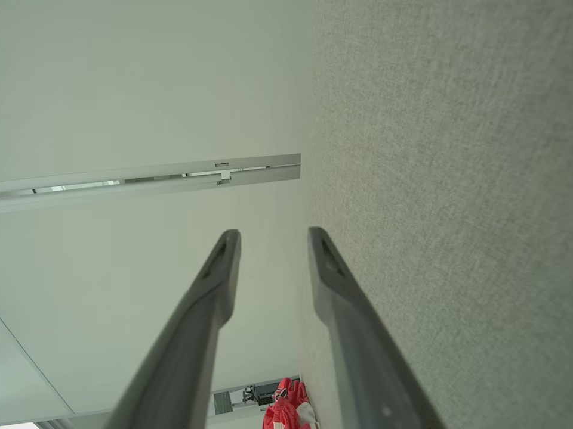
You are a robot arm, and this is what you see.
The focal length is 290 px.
The estimated depth of the surface at <283, 309> from the camera is 43.6 inches.
Of the surface at <412, 161> and the surface at <560, 75>, the shallower in depth is the surface at <560, 75>.
The camera depth at the surface at <117, 239> is 32.2 inches.
For the surface at <139, 139> versus the surface at <44, 337>, the deeper object is the surface at <44, 337>.
The depth of the surface at <101, 139> is 26.6 inches.
The actual distance between the surface at <139, 139> and the surface at <101, 139> is close to 3.5 inches.
